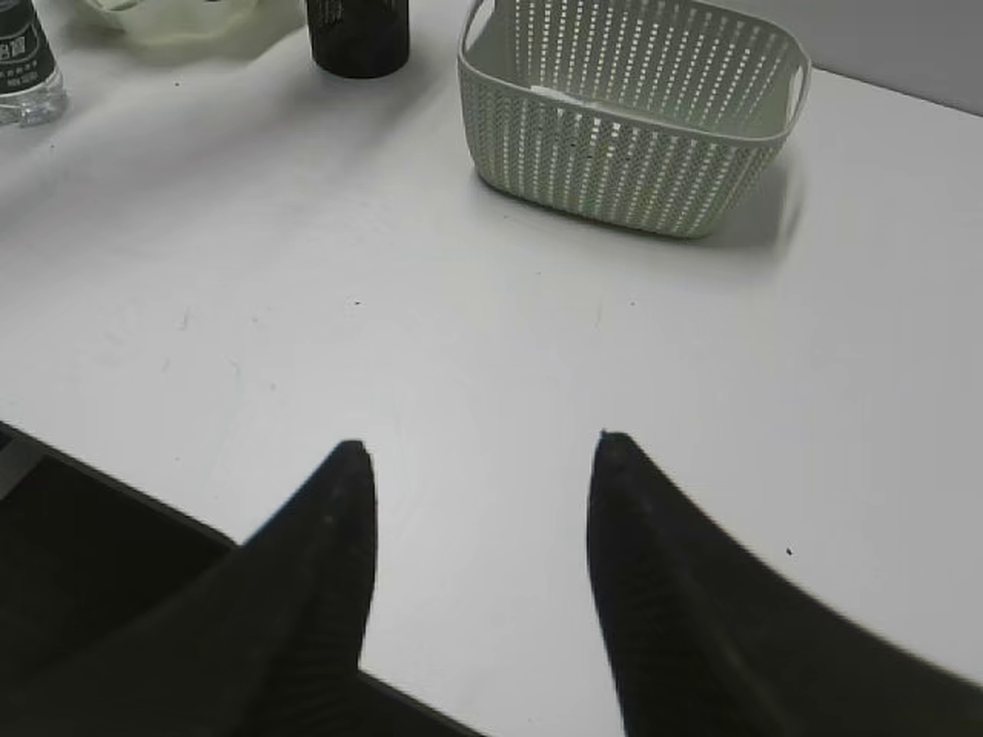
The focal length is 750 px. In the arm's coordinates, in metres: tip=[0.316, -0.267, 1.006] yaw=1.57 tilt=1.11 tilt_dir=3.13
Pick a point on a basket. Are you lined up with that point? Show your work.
Basket: at (645, 140)
Where the gripper would land if lowered vertically: below the picture
Error right in the picture ≈ 0.098 m
Error up in the picture ≈ 0.298 m
Picture right, in the arm's axes = (cos(yaw), sin(yaw)) = (cos(1.57), sin(1.57)) = (0.001, 1.000)
Picture up, in the arm's axes = (-sin(yaw), cos(yaw)) = (-1.000, 0.001)
Move = error right × picture right + error up × picture up = 0.098 × (0.001, 1.000) + 0.298 × (-1.000, 0.001) = (-0.298, 0.098) m
Goal = tip + move = (0.316, -0.267) + (-0.298, 0.098) = (0.018, -0.169) m
Length of the move = √((-0.298)² + 0.098²) = 0.314 m
Lined up (within 0.02 m)? 0.314 ≥ 0.02, so no
